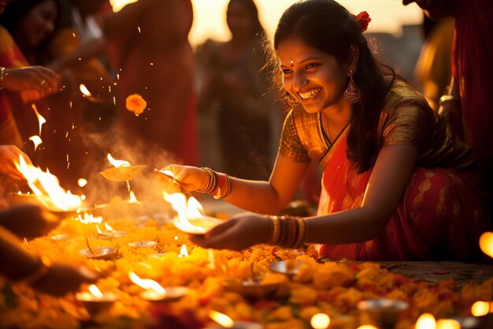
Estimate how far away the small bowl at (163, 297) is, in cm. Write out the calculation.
Opposite edges: (141, 297), (189, 290)
True size ≈ 15.3 cm
Size in pixels = √((189 − 141)² + (297 − 290)²) = 49 px
Focal length ≈ 590 px
Depth = focal length × true size / size in pixels = 590 × 15.3 / 49 = 184.2 cm
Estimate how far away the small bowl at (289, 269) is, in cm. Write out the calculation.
Opposite edges: (271, 264), (305, 264)
True size ≈ 13.7 cm
Size in pixels = 305 − 271 = 34 px
Depth = focal length × true size / size in pixels = 590 × 13.7 / 34 = 237.7 cm
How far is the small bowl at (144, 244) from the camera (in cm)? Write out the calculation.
Opposite edges: (128, 244), (157, 244)
True size ≈ 15.3 cm
Size in pixels = 157 − 128 = 29 px
Depth = focal length × true size / size in pixels = 590 × 15.3 / 29 = 311.3 cm
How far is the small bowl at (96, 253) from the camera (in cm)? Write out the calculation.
Opposite edges: (79, 254), (117, 251)
True size ≈ 18.2 cm
Size in pixels = √((117 − 79)² + (254 − 251)²) = 38 px
Depth = focal length × true size / size in pixels = 590 × 18.2 / 38 = 282.6 cm
